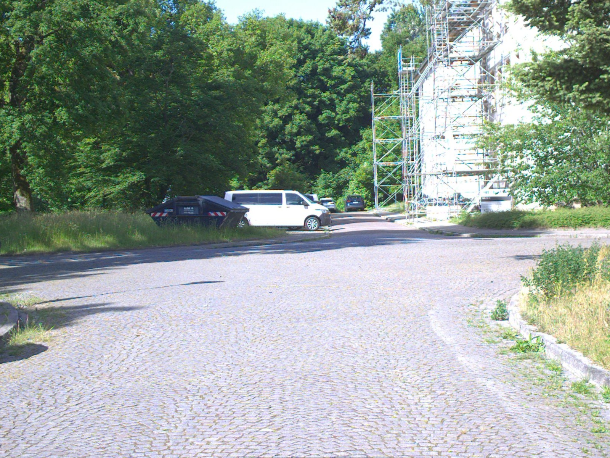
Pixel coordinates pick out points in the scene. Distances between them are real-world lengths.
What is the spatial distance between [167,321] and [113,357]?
3.64m

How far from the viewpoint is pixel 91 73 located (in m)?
67.3

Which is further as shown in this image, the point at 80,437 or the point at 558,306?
the point at 558,306

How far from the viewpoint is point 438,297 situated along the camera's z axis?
19723mm

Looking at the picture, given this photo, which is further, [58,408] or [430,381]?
[430,381]

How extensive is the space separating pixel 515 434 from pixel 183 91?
227 feet

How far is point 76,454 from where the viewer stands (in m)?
8.32

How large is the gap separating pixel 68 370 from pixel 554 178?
3738 centimetres

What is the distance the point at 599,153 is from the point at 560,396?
40.0 m

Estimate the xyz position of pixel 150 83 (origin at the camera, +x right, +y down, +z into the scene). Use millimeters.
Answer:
(-9177, -8601, 77850)

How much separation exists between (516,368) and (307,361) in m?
2.06

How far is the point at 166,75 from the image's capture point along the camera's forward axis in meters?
79.3

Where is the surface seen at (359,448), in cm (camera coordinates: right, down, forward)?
(34, 137, 820)

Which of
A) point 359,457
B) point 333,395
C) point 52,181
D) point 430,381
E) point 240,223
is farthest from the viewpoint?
point 52,181

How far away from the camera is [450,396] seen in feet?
33.1

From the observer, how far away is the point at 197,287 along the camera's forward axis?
2348cm

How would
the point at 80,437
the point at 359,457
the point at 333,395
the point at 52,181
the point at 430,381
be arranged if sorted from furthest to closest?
the point at 52,181, the point at 430,381, the point at 333,395, the point at 80,437, the point at 359,457

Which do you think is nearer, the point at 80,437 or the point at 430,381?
the point at 80,437

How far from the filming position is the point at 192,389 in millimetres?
11063

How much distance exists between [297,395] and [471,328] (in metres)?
5.70

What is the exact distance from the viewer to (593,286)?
52.3 ft

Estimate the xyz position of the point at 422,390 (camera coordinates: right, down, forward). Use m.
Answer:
(0.95, 1.29, 10.50)

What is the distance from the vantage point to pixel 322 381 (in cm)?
1112
